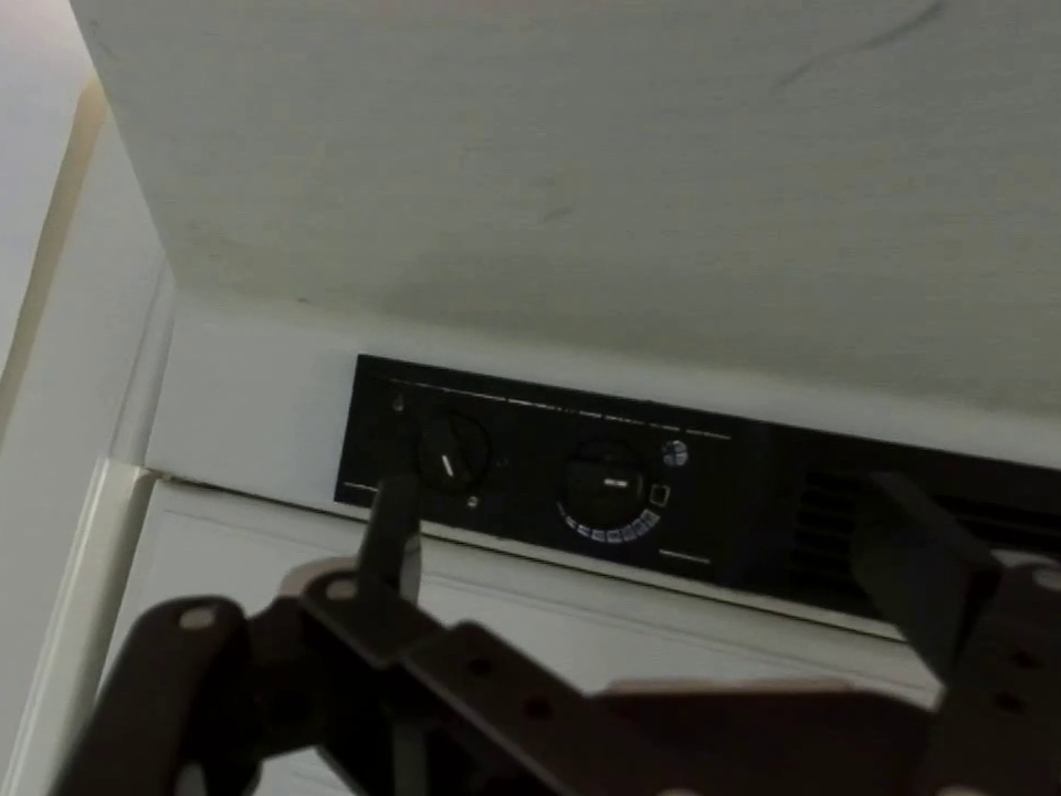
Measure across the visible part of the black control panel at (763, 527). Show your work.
Physical size: about 5.0 cm
Endpoints: (752, 594), (780, 425)
Size in pixels = sqrt((780 - 752)^2 + (594 - 425)^2) = 171 px
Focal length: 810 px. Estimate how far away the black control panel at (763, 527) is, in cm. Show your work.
Distance from the camera = focal length * physical size / size in pixels = 810 * 5.0 / 171 = 23.7 cm
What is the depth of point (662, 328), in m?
0.230
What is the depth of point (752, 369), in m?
0.235
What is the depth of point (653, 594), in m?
0.249
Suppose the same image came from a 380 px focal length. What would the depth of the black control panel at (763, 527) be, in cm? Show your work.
Distance from the camera = focal length * physical size / size in pixels = 380 * 5.0 / 171 = 11.1 cm
